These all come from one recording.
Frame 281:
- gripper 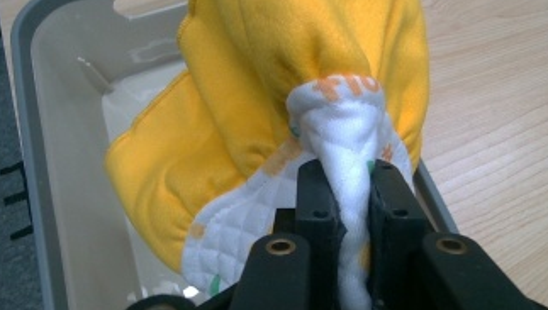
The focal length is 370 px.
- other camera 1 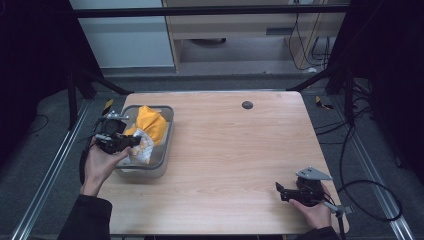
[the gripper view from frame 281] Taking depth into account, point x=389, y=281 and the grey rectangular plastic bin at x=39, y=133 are 8 inches apart.
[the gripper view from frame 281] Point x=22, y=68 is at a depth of 9 inches.
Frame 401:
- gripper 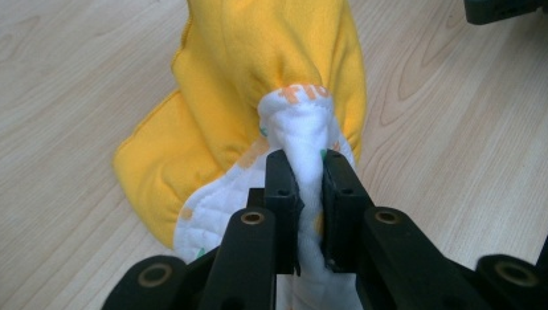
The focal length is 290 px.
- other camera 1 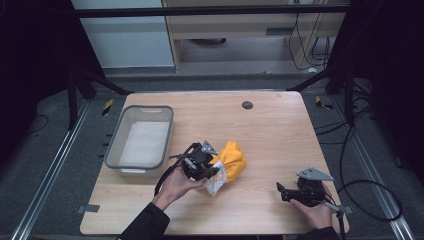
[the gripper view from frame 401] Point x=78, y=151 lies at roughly 8 inches from the camera.
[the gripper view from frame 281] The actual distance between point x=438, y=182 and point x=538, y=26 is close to 8 inches.
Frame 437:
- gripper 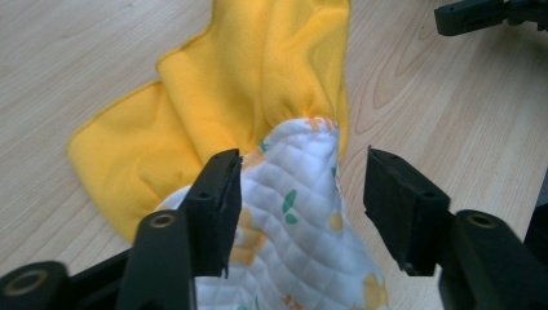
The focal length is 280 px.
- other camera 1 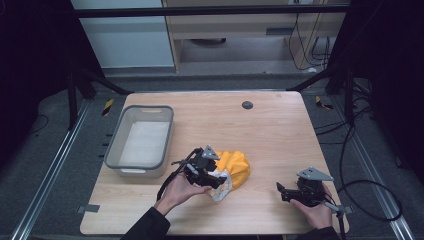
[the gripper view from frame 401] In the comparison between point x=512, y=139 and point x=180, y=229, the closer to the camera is point x=180, y=229.
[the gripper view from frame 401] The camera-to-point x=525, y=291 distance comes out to 2 inches.
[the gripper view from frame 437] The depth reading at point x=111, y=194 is 6 inches.
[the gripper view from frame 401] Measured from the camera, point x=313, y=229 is 3 inches away.
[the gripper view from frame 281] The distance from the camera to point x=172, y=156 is 7 inches.
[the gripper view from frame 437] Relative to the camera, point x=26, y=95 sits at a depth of 8 inches.
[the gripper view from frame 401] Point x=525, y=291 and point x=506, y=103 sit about 9 inches from each other.
